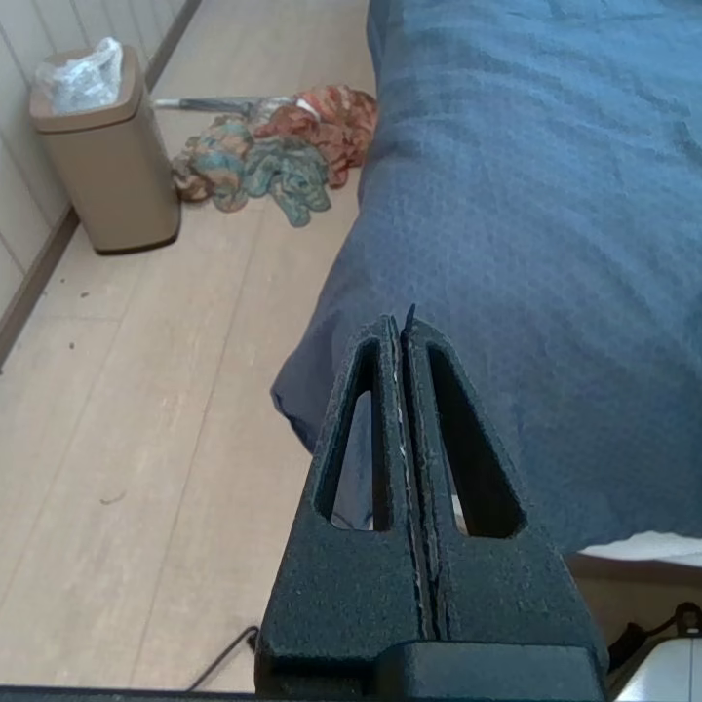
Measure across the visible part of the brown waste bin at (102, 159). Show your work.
Actual size: about 19.2 cm
Edge pixels: (60, 175), (161, 139)
Size in the image = sqrt((161 - 60)^2 + (175 - 139)^2) = 107 px
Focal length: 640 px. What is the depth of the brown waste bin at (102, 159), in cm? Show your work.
Distance from the camera = focal length * actual size / size in the image = 640 * 19.2 / 107 = 114.8 cm
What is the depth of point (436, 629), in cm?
7.2
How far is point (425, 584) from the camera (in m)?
0.077
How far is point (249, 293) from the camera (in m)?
1.197
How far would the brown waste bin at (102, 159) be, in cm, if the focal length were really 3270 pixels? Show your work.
Distance from the camera = focal length * actual size / size in the image = 3270 * 19.2 / 107 = 586.8 cm
